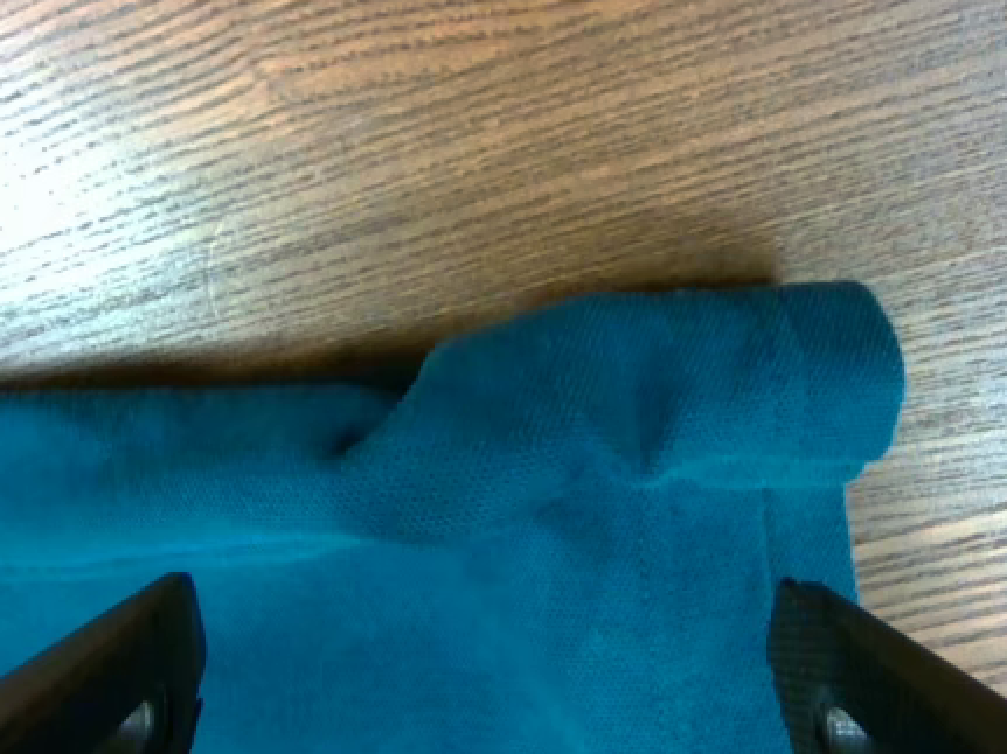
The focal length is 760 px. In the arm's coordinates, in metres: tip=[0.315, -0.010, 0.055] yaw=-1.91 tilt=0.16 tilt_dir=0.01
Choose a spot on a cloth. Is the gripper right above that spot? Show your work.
Cloth: at (505, 498)
Spot straight below the gripper: (513, 486)
Error right in the picture ≈ -0.001 m
Error up in the picture ≈ -0.003 m
Picture right, in the arm's axes = (cos(yaw), sin(yaw)) = (cos(-1.91), sin(-1.91)) = (-0.333, -0.943)
Picture up, in the arm's axes = (-sin(yaw), cos(yaw)) = (0.943, -0.333)
Move = error right × picture right + error up × picture up = -0.001 × (-0.333, -0.943) + (-0.003) × (0.943, -0.333) = (-0.002, 0.002) m
New position = tip + move = (0.315, -0.010) + (-0.002, 0.002) = (0.313, -0.008) m
Length of the move = √((-0.002)² + 0.002²) = 0.003 m
Lined up (within 0.02 m)? 0.003 < 0.02, so yes
